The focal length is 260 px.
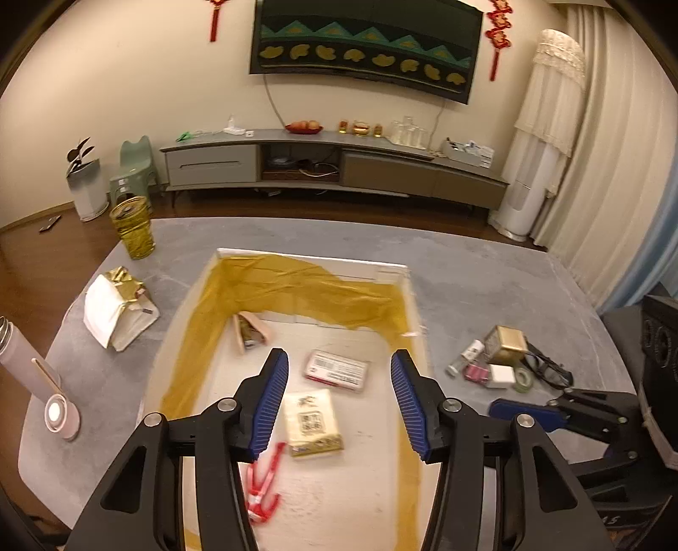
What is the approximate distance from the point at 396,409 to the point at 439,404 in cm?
23.2

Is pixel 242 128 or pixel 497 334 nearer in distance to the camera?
pixel 497 334

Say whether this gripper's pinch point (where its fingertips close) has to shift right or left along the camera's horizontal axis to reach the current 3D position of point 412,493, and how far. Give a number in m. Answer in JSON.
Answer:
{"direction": "right", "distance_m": 0.065}

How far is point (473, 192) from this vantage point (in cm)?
149.3

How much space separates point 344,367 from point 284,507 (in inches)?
7.07

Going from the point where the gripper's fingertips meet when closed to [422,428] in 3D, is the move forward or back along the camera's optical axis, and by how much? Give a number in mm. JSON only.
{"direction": "back", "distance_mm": 59}

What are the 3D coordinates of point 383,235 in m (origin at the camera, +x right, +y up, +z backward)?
(0.099, 0.116, -0.567)

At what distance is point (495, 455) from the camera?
0.207 feet

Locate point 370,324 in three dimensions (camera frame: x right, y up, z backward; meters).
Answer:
(0.043, -0.050, -0.355)

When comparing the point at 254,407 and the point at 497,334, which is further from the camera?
the point at 497,334

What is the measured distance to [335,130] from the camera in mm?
1517

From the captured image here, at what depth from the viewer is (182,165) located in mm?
1247

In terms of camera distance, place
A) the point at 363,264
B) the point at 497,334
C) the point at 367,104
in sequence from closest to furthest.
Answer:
the point at 363,264 → the point at 497,334 → the point at 367,104

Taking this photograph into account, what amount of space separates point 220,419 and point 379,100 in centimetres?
184.9

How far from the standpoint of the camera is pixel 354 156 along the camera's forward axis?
1318 mm

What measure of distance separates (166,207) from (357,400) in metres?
1.833

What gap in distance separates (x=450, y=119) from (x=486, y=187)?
564 mm

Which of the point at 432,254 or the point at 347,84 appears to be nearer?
the point at 432,254

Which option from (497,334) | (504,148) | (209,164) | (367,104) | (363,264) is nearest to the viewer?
(363,264)

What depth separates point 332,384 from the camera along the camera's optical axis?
0.294m

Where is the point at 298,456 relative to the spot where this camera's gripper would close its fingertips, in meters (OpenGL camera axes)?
(-0.039, -0.130, -0.085)

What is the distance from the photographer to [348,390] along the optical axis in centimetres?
29.7

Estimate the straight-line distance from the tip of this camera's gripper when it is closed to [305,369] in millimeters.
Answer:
184

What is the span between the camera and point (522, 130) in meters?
1.226

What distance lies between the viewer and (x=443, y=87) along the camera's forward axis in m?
1.209

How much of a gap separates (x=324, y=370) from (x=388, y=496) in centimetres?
16.7

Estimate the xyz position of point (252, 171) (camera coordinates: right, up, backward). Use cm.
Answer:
(-50.2, 67.8, -134.6)
